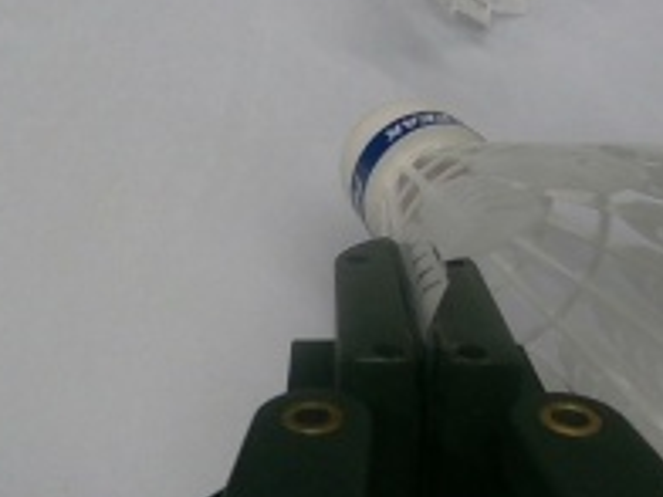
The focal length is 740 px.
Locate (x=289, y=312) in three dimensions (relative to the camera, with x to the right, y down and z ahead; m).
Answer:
(-0.009, 0.014, 0.157)

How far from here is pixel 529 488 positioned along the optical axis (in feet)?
0.215

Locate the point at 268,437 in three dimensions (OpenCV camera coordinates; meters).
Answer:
(-0.006, 0.018, 0.069)

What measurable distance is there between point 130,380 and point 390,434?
0.302 feet

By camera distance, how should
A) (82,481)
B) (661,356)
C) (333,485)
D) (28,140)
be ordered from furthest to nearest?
(28,140) > (82,481) > (661,356) > (333,485)

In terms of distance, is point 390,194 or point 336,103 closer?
point 390,194

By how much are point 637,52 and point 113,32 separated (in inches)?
5.57

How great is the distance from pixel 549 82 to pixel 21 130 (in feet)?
0.455

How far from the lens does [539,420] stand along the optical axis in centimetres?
7.1

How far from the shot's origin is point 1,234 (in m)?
0.186

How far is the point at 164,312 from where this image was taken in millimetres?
164

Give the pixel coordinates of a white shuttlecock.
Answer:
(569,241)

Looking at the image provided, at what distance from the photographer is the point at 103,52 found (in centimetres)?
21.2

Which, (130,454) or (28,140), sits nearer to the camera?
(130,454)

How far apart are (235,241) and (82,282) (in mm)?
38

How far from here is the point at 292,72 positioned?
19.2cm

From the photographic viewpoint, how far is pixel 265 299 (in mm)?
160

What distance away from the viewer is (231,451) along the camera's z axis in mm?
144
